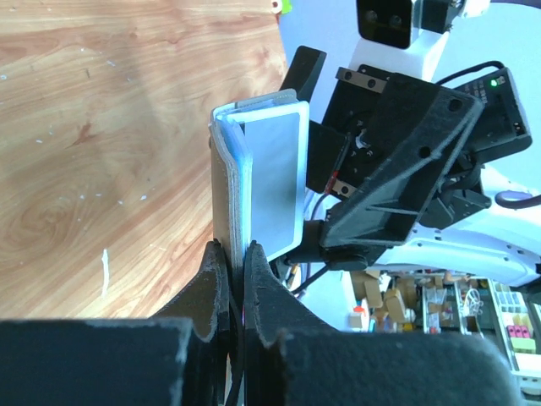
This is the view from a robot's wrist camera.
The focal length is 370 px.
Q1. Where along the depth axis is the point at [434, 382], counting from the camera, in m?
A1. Maybe 0.032 meters.

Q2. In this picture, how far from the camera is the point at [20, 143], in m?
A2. 0.207 meters or so.

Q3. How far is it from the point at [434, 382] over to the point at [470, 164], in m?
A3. Best guess: 0.348 meters.

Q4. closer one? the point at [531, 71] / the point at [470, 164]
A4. The point at [470, 164] is closer to the camera.

